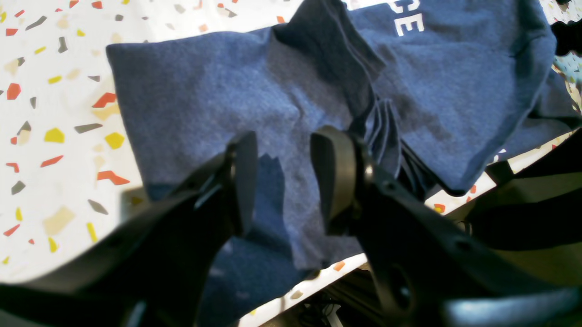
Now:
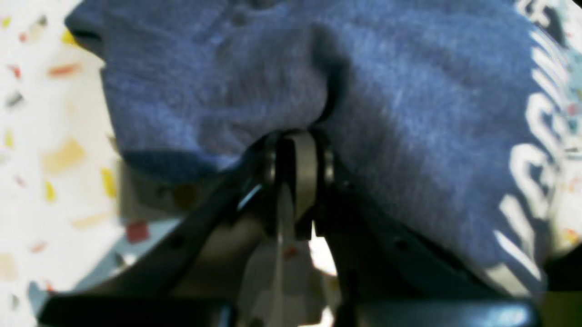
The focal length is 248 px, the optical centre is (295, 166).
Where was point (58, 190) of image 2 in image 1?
[59, 242]
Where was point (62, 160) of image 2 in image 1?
[59, 222]
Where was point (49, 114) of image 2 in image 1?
[44, 192]
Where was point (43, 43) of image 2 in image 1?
[31, 143]
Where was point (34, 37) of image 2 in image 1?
[23, 140]
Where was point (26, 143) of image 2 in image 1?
[31, 215]
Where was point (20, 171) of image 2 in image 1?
[30, 235]
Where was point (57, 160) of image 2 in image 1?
[55, 222]
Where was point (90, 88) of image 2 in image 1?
[70, 169]
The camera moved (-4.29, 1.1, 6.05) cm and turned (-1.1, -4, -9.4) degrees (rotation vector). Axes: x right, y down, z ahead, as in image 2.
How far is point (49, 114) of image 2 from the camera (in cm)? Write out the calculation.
In image 1: (44, 192)
Lens distortion: small
Corrected for the turn = (44, 192) rotated by (1.1, 4, 9.4) degrees = (76, 148)
Disparity in y = 148 - 114 = 34 px
Pixels from centre = 148 - 166 = -18 px
Depth = (focal length * move down - pixels from centre * move ahead) / disparity = (248 * 1.1 - (-18) * 6.05) / 34 = (272.8 - (-108.9)) / 34 = 381.7 / 34 = 11.2 cm
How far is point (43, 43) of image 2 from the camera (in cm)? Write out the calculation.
In image 1: (31, 143)
Lens distortion: too large to triangulate
Depth by eye ~ 11.1 cm
